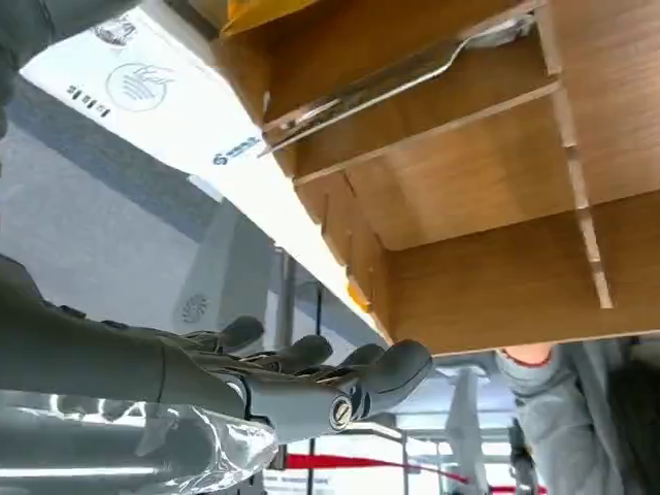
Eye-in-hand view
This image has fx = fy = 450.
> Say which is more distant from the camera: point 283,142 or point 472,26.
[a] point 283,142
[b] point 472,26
[a]
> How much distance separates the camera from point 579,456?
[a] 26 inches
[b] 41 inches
[a]
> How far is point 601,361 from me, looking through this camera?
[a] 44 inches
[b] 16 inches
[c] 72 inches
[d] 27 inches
[d]
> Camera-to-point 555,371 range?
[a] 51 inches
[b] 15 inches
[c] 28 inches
[c]
